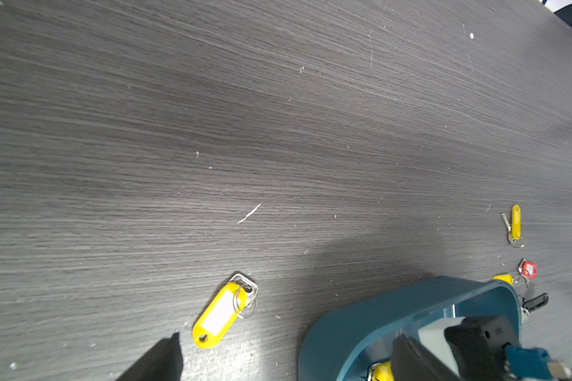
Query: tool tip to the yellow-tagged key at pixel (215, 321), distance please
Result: Around 103 millimeters, I'd say.
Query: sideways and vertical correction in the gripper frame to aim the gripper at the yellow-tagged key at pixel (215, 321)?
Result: The gripper should go 49 millimeters to the left and 61 millimeters down.
